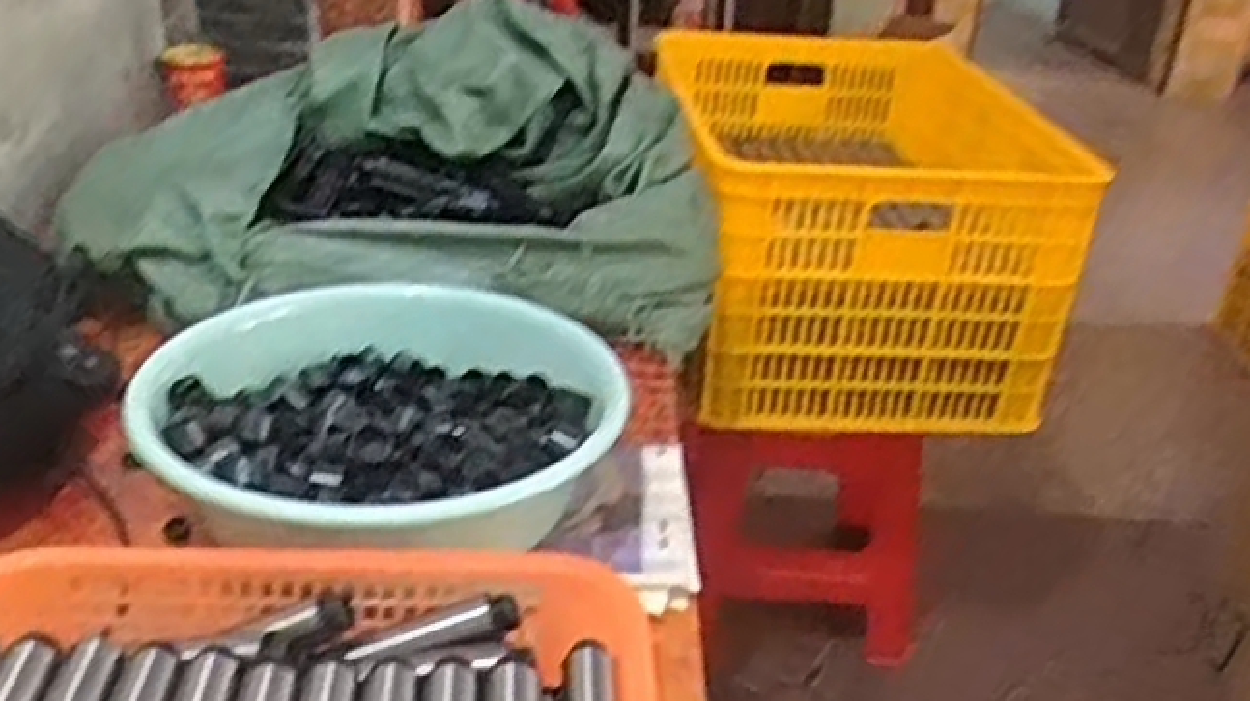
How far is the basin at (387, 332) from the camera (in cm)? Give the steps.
Edges: (119, 406), (631, 413)
True size ≈ 33.0 cm
Apparent size = √((631 - 119)² + (413 - 406)²) = 512 px
Focal length ≈ 1200 px
Depth = focal length · true size / apparent size = 1200 · 33.0 / 512 = 77.3 cm
